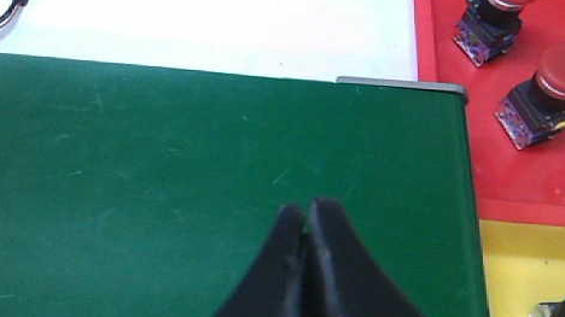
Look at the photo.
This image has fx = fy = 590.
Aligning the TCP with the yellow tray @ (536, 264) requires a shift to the right.
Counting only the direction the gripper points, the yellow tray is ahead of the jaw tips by 21 cm.
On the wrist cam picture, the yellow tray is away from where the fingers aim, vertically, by 16 cm down.
